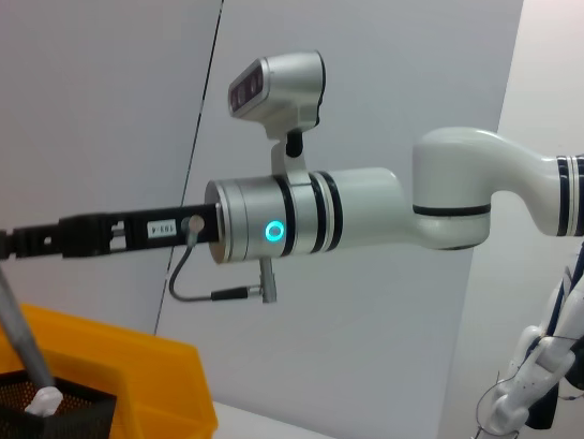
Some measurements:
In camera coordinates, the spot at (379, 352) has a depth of 34 in.
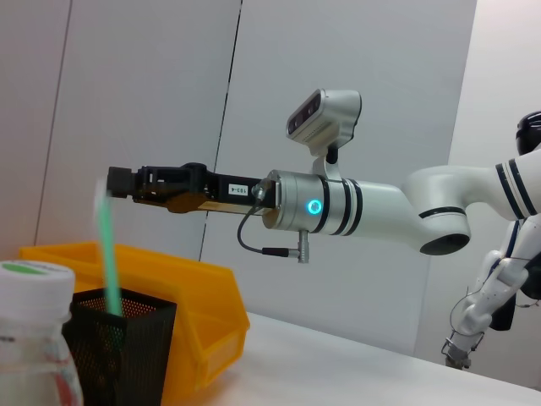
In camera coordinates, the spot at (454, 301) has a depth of 101 in.
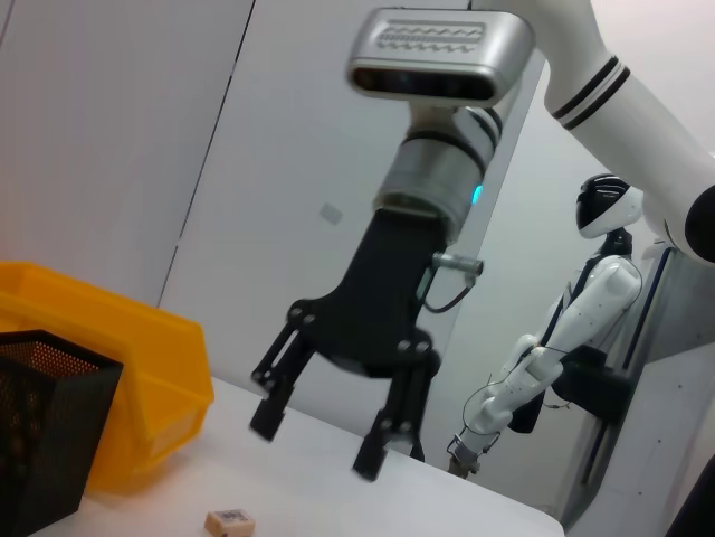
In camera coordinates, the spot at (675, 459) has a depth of 82 in.
